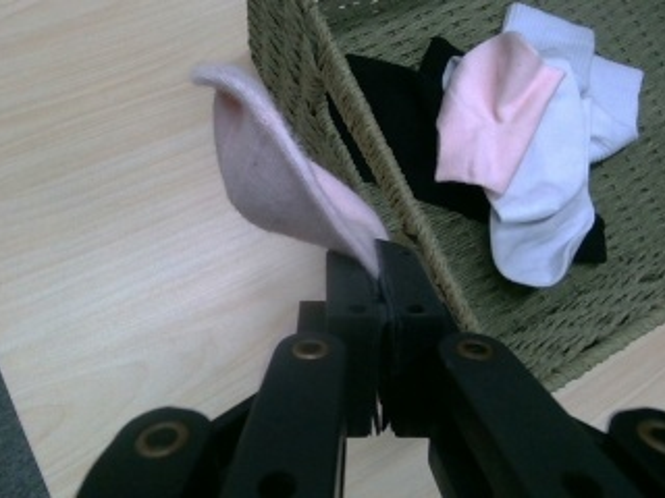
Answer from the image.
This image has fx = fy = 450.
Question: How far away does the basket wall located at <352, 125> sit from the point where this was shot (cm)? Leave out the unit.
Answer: 19.9

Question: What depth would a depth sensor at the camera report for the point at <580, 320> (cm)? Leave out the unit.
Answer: 24.1

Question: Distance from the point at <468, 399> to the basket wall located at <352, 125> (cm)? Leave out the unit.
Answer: 15.7

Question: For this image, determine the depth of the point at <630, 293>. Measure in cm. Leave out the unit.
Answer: 24.2

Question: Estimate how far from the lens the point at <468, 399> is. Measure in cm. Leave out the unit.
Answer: 6.1

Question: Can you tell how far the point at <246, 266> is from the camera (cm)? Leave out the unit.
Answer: 28.6

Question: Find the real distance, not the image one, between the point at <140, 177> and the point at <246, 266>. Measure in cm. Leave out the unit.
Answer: 8.8

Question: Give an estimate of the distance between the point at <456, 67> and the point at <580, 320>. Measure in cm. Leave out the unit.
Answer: 16.6

